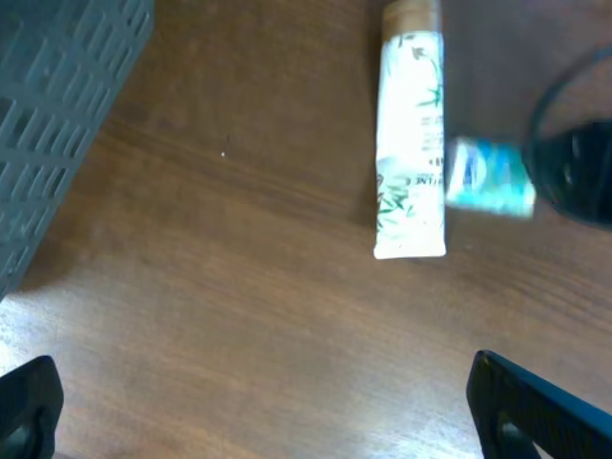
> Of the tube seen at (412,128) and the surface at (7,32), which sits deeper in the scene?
Looks like the tube seen at (412,128).
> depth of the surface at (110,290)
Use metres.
Estimated at 0.368 metres.
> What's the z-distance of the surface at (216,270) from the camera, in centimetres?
I'd estimate 37.6 centimetres.
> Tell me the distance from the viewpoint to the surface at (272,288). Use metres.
Approximately 0.381 metres.
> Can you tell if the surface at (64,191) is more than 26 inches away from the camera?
no
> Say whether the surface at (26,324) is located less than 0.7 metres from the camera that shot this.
yes
